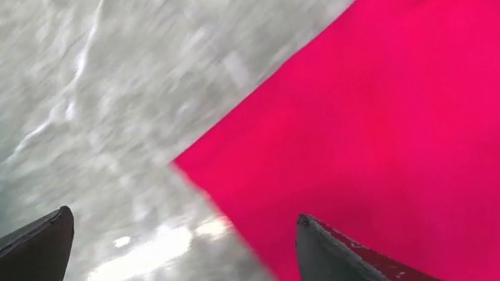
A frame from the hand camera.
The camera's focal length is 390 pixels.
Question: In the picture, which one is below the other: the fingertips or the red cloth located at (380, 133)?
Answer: the fingertips

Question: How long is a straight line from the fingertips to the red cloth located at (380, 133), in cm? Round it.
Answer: approximately 20 cm

